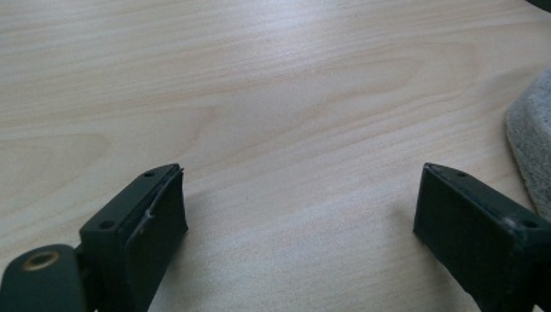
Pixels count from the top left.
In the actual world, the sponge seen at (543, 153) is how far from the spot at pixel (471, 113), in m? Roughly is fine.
0.03 m or so.
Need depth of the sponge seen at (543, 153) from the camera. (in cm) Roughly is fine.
The camera is 10 cm from the sponge seen at (543, 153).
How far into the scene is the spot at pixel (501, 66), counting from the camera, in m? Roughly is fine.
The depth is 0.14 m.
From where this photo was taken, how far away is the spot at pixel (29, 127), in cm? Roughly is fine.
Depth: 12 cm.
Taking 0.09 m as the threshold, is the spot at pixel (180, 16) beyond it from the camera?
yes
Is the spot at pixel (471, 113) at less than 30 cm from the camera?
yes
